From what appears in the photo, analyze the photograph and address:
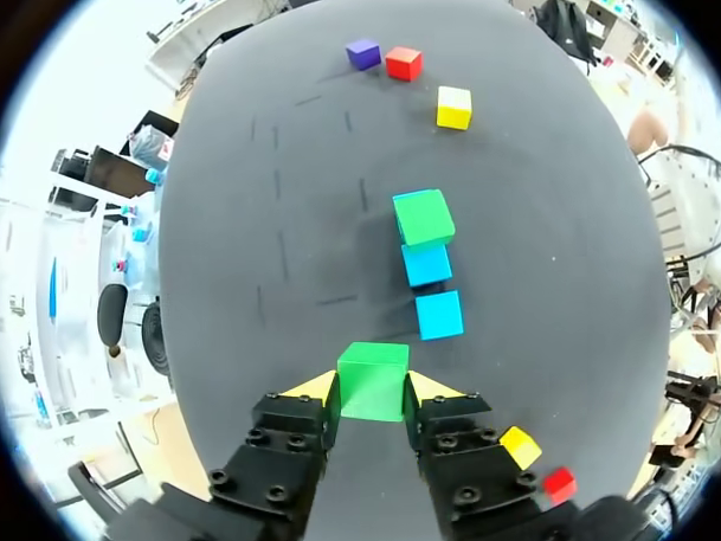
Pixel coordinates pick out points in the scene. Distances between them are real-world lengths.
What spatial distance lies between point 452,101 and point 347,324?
0.221 metres

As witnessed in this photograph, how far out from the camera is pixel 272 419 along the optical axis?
66 mm

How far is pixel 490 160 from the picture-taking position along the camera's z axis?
193 millimetres

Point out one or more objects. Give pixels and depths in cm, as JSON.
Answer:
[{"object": "held green cube", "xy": [372, 379], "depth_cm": 10.2}]

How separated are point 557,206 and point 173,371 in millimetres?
481

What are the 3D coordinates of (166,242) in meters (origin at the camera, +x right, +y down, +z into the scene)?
(-0.269, -0.042, 0.266)

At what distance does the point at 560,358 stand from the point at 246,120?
443 millimetres

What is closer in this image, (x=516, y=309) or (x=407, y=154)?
(x=516, y=309)

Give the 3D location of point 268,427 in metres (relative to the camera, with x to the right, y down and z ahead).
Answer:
(-0.031, 0.051, 0.066)

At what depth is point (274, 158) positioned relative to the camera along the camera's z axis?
0.240m

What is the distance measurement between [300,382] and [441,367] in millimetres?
125

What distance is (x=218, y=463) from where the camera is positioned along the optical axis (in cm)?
21.7

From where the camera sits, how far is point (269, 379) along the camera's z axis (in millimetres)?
214

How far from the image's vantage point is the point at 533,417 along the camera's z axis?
159mm

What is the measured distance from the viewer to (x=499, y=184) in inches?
7.47

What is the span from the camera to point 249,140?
0.253 metres

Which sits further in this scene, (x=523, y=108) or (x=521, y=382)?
(x=523, y=108)
